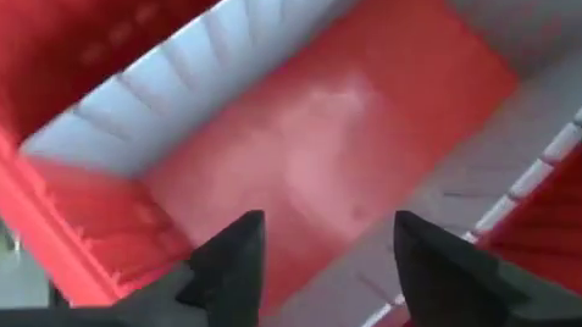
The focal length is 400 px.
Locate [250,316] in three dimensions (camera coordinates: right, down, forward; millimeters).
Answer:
(-9, 34, 87)

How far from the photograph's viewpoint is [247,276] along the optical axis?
0.082 m

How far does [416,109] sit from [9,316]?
1.232 ft

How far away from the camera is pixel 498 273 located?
0.226 feet

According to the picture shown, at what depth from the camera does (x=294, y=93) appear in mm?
373

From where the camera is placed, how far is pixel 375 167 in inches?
14.45

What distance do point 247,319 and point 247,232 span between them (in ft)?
0.060

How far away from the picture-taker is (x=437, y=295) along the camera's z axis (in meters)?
0.080

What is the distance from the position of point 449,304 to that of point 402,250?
2.3 cm

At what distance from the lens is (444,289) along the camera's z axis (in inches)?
3.04

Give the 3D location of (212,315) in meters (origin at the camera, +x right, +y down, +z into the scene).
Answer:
(-0.012, 0.023, 0.061)

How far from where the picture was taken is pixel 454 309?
73 millimetres

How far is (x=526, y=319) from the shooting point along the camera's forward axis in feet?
0.180

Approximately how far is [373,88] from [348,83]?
2.5 cm

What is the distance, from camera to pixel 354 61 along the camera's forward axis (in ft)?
1.244

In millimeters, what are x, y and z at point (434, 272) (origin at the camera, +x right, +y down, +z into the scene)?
(29, 22, 81)

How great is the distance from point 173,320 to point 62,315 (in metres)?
0.014
